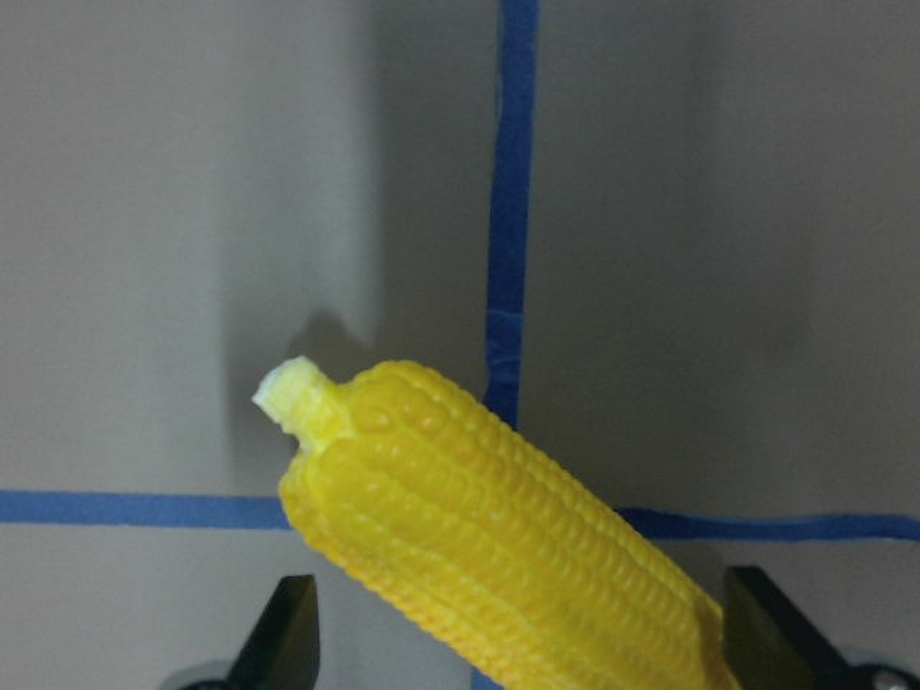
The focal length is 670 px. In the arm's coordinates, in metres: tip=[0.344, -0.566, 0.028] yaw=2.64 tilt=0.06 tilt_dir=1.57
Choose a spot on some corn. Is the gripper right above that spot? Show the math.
Corn: at (410, 485)
Where the gripper would land: (515, 586)
Error right in the picture ≈ -0.024 m
Error up in the picture ≈ 0.030 m
Picture right, in the arm's axes = (cos(yaw), sin(yaw)) = (cos(2.64), sin(2.64)) = (-0.877, 0.481)
Picture up, in the arm's axes = (-sin(yaw), cos(yaw)) = (-0.481, -0.877)
Move = error right × picture right + error up × picture up = -0.024 × (-0.877, 0.481) + 0.030 × (-0.481, -0.877) = (0.007, -0.038) m
New position = tip + move = (0.344, -0.566) + (0.007, -0.038) = (0.351, -0.604) m
Distance to move = √(0.007² + (-0.038)²) = 0.039 m
Lined up (within 0.02 m)? 0.039 ≥ 0.02, so no
